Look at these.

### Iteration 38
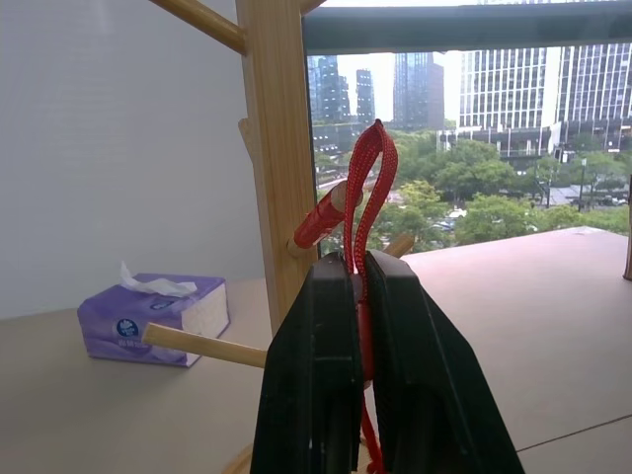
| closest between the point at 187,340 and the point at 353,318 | point at 353,318 |
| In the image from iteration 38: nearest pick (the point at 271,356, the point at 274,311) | point at 271,356 |

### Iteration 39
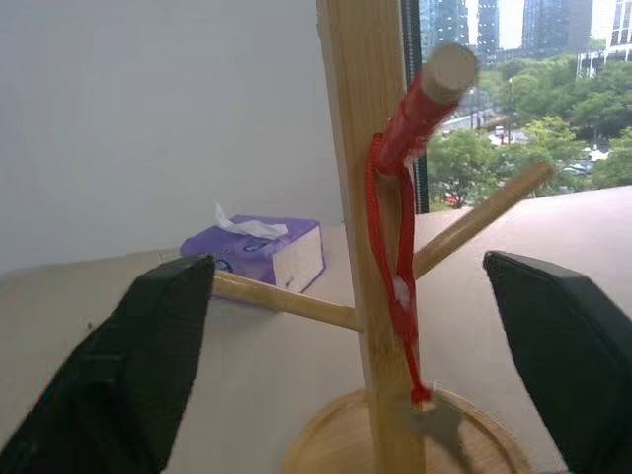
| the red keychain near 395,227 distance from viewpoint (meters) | 0.13 |
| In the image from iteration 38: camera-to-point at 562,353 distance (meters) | 0.36 |
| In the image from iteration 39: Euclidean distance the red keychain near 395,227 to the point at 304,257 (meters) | 0.28 |
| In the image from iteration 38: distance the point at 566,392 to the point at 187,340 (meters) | 0.30 |
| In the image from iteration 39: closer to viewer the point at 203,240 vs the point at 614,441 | point at 614,441 |
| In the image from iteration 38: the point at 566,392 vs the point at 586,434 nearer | point at 586,434 |
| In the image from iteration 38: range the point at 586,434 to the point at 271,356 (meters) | 0.30 |
